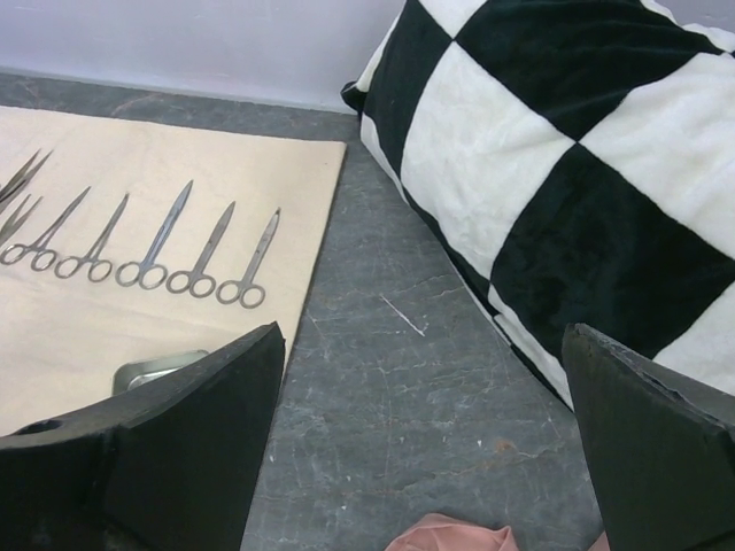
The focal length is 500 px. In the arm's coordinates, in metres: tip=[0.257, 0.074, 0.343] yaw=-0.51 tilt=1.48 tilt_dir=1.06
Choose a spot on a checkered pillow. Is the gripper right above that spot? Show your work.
Checkered pillow: pixel (660, 198)
Spot straight below the gripper: (410, 513)
Error right in the image ≈ 0.163 m
Error up in the image ≈ 0.160 m
Image right, in the arm's axes = (cos(yaw), sin(yaw)) = (cos(-0.51), sin(-0.51)) = (0.873, -0.488)
Image up, in the arm's axes = (-sin(yaw), cos(yaw)) = (0.488, 0.873)
Move = error right · image right + error up · image up = 0.163 · (0.873, -0.488) + 0.160 · (0.488, 0.873) = (0.220, 0.060) m
Target = tip + move = (0.257, 0.074) + (0.220, 0.060) = (0.477, 0.134) m
Length of the move = √(0.220² + 0.060²) = 0.228 m
Lined up (within 0.02 m)? 0.228 ≥ 0.02, so no
